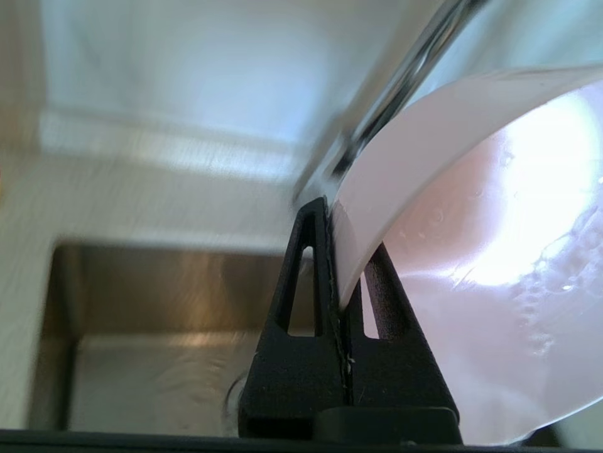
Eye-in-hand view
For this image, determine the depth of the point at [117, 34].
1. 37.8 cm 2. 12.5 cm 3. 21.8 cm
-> 1. 37.8 cm
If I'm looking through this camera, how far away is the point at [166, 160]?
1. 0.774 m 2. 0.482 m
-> 2. 0.482 m
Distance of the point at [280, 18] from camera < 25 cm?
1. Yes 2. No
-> 2. No
